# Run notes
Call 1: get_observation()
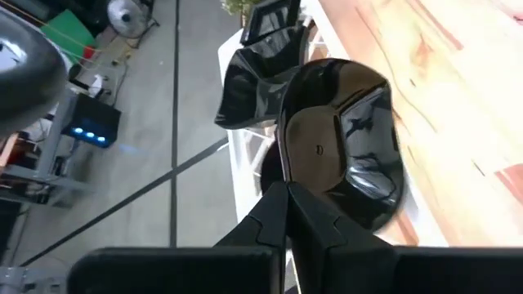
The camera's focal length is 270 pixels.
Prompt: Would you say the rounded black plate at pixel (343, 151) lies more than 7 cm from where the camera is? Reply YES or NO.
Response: YES

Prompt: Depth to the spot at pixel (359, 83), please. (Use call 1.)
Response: 14.2 cm

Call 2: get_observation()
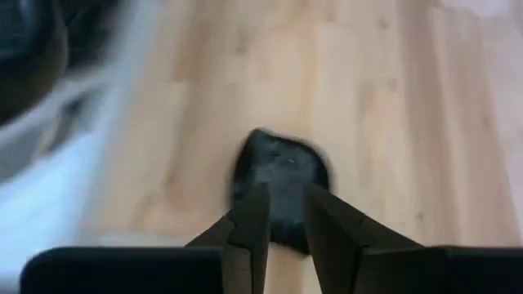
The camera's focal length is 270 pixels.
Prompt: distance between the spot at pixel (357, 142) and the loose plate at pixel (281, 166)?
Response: 8.1 cm

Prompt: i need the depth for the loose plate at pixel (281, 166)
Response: 23.0 cm

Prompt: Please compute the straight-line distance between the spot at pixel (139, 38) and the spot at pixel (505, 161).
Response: 39.9 cm

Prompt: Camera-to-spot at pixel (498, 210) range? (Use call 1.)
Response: 24.6 cm

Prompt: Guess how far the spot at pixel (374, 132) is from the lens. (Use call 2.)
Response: 25.6 cm

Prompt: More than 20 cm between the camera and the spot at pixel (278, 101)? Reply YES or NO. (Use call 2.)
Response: YES

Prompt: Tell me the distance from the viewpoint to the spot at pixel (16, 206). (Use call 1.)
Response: 365.3 cm

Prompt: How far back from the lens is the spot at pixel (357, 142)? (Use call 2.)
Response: 25.3 cm

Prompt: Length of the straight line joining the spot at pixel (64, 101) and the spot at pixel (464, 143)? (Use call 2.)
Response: 39.9 cm

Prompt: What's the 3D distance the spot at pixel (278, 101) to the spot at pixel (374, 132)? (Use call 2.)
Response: 9.8 cm

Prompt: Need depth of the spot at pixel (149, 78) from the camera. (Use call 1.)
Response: 300.2 cm

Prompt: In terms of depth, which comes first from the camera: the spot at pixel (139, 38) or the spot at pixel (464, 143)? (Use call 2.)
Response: the spot at pixel (464, 143)

